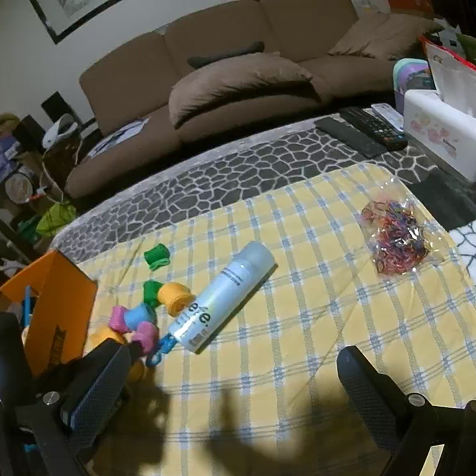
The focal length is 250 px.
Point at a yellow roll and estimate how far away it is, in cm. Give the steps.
Pixel: (174, 296)
Edge pixels: (164, 305), (185, 286)
Size in pixels = √((185 - 164)² + (305 - 286)²) = 28 px
Real size ≈ 3.0 cm
Distance = focal length × real size / size in pixels = 250 × 3.0 / 28 = 26.8 cm
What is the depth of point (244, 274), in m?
0.232
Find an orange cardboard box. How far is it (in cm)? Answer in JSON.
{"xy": [66, 292], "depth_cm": 27.9}
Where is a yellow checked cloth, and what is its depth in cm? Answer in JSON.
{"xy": [245, 435], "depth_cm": 17.0}
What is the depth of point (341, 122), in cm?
39.7
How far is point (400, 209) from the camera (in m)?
0.206
